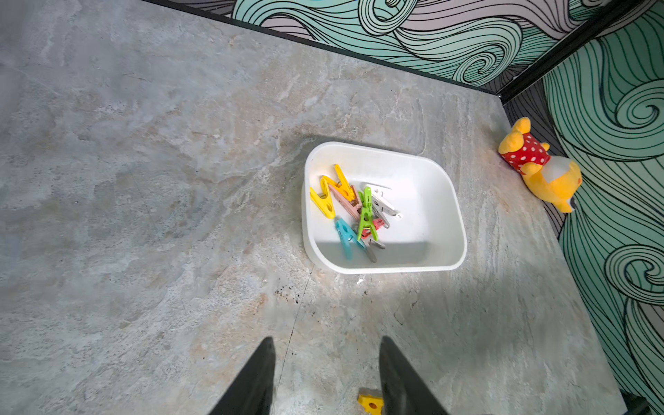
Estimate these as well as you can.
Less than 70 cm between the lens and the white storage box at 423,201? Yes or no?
yes
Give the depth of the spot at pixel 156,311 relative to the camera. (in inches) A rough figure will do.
10 in
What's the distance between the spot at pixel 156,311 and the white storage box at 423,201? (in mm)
412 mm
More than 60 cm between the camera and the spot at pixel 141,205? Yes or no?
no
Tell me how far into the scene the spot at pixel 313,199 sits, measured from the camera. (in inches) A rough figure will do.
13 in
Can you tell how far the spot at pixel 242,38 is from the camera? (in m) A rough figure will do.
0.40 m
